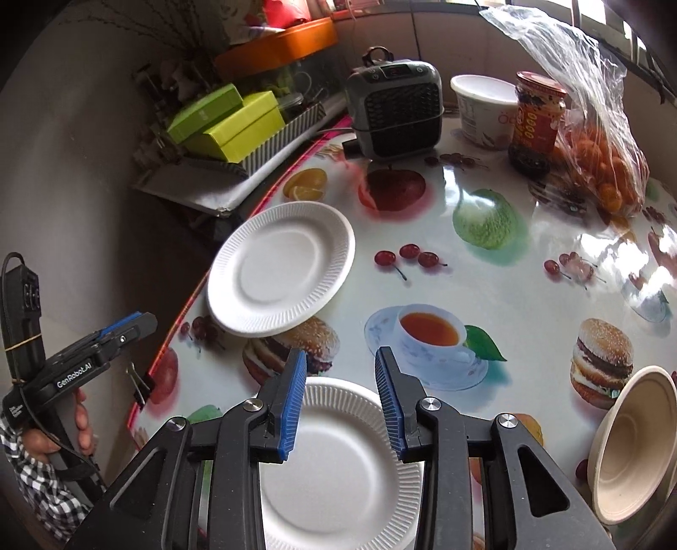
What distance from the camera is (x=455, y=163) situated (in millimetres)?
288

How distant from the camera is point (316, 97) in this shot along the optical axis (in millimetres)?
482

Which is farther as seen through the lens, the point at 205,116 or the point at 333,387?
the point at 205,116

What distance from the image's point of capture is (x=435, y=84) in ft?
0.70

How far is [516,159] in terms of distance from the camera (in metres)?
0.25

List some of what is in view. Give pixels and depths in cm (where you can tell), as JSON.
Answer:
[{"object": "white tub", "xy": [485, 110], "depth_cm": 23.8}, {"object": "grey heater", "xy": [396, 112], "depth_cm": 24.3}, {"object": "red-labelled jar", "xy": [538, 123]}, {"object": "counter", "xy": [423, 271], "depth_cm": 23.0}]

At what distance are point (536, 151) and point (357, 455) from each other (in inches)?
14.77

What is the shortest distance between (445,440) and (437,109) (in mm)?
329

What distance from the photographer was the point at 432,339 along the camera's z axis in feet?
0.65

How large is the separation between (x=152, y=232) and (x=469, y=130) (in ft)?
3.54

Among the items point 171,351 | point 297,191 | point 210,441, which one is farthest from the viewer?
point 297,191

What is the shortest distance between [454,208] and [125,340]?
340mm

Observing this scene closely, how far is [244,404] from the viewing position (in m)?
0.08

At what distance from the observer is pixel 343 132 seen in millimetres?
389

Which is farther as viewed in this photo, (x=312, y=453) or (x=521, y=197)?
(x=521, y=197)

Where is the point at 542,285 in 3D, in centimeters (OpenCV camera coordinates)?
(19.0, -0.2, 18.8)

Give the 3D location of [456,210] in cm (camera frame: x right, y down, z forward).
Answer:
(12.8, -8.4, 25.2)

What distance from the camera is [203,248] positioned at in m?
1.07
